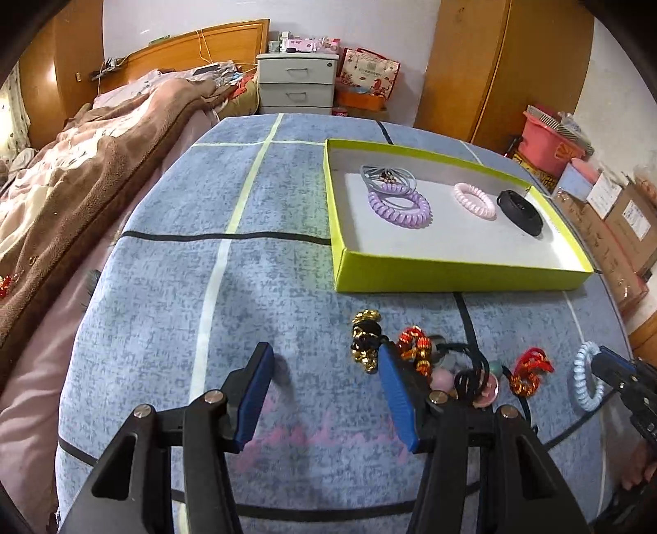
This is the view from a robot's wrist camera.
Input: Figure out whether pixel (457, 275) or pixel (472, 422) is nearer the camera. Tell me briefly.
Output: Comparing pixel (472, 422) and pixel (457, 275), the smaller distance from the camera belongs to pixel (472, 422).
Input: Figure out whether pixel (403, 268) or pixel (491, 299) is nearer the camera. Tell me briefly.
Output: Comparing pixel (491, 299) and pixel (403, 268), the smaller distance from the camera belongs to pixel (403, 268).
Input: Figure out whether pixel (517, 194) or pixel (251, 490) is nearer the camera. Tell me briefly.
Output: Comparing pixel (251, 490) and pixel (517, 194), the smaller distance from the camera belongs to pixel (251, 490).
